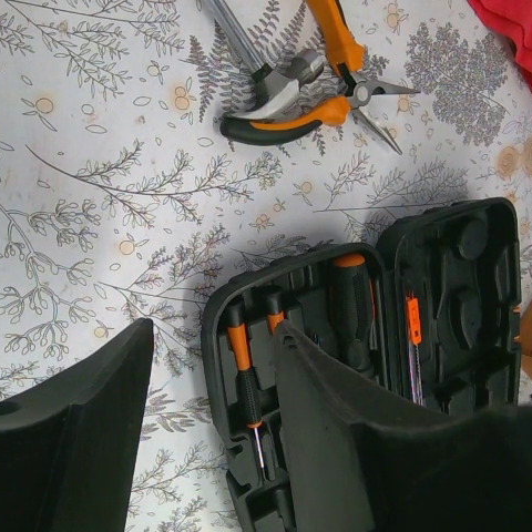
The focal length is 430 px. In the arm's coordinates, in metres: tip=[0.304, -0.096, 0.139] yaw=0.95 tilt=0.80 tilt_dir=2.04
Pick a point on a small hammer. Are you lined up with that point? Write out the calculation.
Small hammer: pixel (292, 80)
Going straight down, the gripper lands at: (123, 266)
Gap right in the image ≈ 0.104 m
Gap up in the image ≈ 0.112 m
Image right, in the arm's axes = (cos(yaw), sin(yaw)) = (cos(0.95), sin(0.95)) = (0.582, 0.813)
Image up, in the arm's axes = (-sin(yaw), cos(yaw)) = (-0.813, 0.582)
Move = gap right · image right + gap up · image up = 0.104 · (0.582, 0.813) + 0.112 · (-0.813, 0.582) = (-0.031, 0.150) m
Target = tip + move = (0.304, -0.096) + (-0.031, 0.150) = (0.273, 0.054) m
Length of the move = √((-0.031)² + 0.150²) = 0.153 m
Lined up (within 0.02 m)? 0.153 ≥ 0.02, so no
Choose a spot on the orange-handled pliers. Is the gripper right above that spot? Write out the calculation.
Orange-handled pliers: pixel (339, 44)
Going straight down, the gripper lands at: (123, 266)
Gap right in the image ≈ 0.141 m
Gap up in the image ≈ 0.139 m
Image right, in the arm's axes = (cos(yaw), sin(yaw)) = (cos(0.95), sin(0.95)) = (0.582, 0.813)
Image up, in the arm's axes = (-sin(yaw), cos(yaw)) = (-0.813, 0.582)
Move = gap right · image right + gap up · image up = 0.141 · (0.582, 0.813) + 0.139 · (-0.813, 0.582) = (-0.031, 0.196) m
Target = tip + move = (0.304, -0.096) + (-0.031, 0.196) = (0.273, 0.100) m
Length of the move = √((-0.031)² + 0.196²) = 0.198 m
Lined up (within 0.02 m)? 0.198 ≥ 0.02, so no
